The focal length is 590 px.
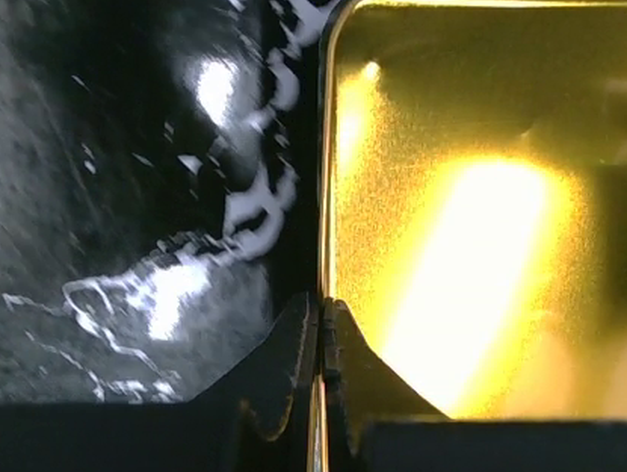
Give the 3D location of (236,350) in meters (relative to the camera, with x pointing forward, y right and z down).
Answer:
(0.102, -0.013, 0.020)

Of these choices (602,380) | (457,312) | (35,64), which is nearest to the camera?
(35,64)

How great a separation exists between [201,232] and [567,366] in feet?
0.447

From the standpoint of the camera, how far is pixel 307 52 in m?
0.138

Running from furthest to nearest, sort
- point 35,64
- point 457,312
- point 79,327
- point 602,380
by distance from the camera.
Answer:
point 602,380
point 457,312
point 79,327
point 35,64

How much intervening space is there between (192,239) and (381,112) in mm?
57

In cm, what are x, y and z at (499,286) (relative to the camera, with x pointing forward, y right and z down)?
(17.9, 5.7, 1.6)

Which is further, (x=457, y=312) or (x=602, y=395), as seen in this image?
(x=602, y=395)

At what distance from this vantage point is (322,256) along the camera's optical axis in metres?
0.149

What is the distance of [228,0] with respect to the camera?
5.00 inches

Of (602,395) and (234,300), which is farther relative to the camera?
(602,395)

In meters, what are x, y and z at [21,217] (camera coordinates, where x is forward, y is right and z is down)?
(0.133, -0.065, -0.004)

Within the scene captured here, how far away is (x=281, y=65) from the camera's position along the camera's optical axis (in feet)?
0.451

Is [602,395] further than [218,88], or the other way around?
[602,395]

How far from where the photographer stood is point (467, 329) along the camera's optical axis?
7.22 inches

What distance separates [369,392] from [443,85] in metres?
0.089

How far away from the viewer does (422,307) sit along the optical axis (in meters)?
0.175

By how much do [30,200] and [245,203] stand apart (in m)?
0.049

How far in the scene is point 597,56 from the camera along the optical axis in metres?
0.155

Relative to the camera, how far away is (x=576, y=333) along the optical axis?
0.197 metres

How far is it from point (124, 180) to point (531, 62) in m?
0.106

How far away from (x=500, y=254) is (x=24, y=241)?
5.04 inches

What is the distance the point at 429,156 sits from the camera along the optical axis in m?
0.154
